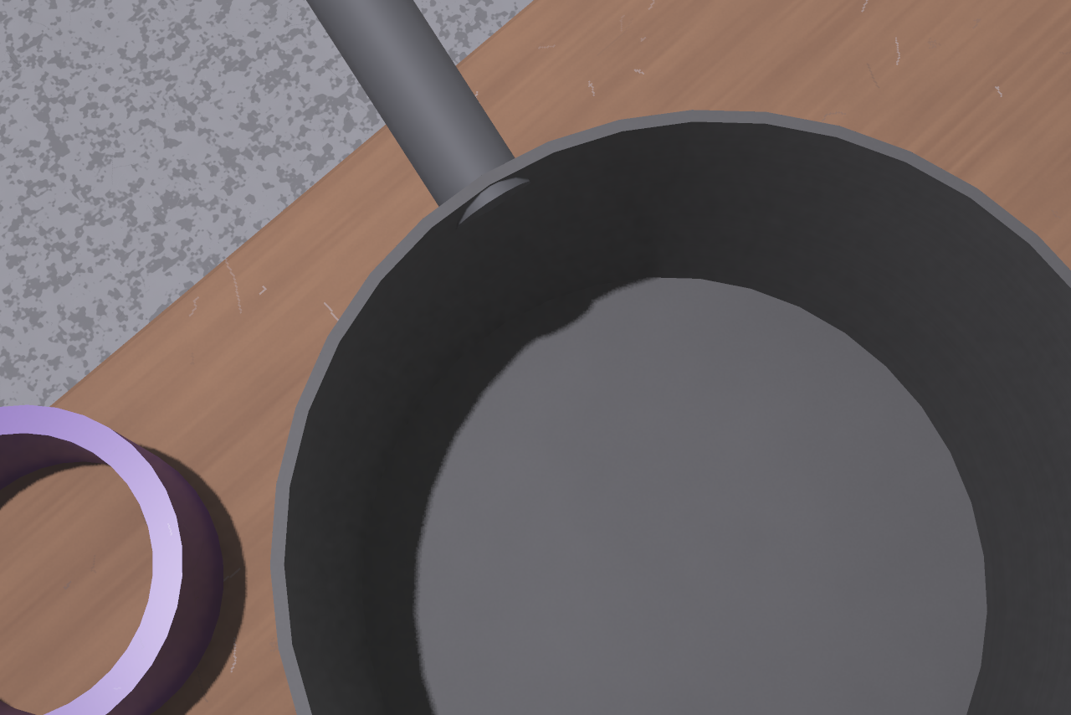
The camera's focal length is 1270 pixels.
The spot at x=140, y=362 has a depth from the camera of 40.0cm.
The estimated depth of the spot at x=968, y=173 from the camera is 41.8cm.
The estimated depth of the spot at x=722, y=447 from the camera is 39.1cm.
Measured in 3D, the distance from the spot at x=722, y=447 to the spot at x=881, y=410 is 5.1cm.
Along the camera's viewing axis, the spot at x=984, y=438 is 36.5cm out.
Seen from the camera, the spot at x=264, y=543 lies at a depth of 38.7cm.
